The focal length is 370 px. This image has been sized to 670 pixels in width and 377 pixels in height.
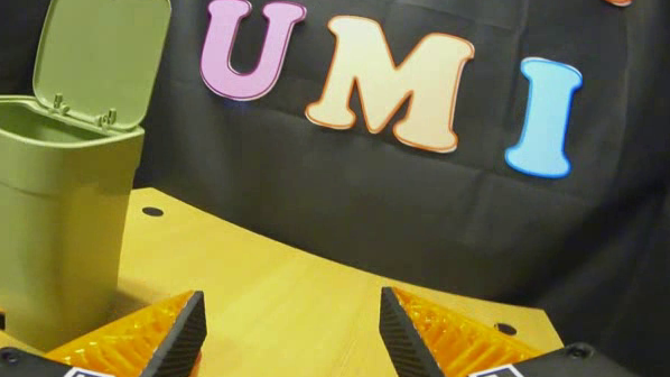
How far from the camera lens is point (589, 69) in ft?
2.139

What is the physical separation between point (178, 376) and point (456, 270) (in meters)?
0.767

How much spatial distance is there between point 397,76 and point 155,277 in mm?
670

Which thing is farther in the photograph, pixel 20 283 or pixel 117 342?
pixel 20 283

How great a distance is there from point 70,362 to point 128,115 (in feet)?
1.245

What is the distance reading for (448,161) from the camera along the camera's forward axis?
2.525 ft

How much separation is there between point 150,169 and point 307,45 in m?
0.610

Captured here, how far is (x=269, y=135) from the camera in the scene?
0.877 metres

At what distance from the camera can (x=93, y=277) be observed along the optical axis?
1.043ft

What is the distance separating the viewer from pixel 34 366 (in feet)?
0.194

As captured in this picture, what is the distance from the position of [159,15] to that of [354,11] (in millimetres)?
578

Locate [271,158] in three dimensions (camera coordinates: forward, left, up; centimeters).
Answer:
(88.0, 15.2, 8.2)

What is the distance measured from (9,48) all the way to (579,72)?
4.658 feet

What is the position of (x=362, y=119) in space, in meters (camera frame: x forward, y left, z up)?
(0.814, -0.064, 0.175)

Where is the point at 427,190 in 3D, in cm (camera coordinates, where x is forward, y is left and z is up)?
(78.7, -20.2, -0.5)

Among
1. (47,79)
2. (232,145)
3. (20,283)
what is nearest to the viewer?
(20,283)

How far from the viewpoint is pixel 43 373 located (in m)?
0.058

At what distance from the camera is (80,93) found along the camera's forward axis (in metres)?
0.360

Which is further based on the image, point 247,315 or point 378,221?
point 378,221

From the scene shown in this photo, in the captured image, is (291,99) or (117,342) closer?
(117,342)

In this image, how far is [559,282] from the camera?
2.356ft

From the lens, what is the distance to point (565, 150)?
2.265 feet

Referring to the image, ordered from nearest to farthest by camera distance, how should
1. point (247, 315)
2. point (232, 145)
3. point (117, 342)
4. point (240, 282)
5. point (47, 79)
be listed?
1. point (117, 342)
2. point (47, 79)
3. point (247, 315)
4. point (240, 282)
5. point (232, 145)
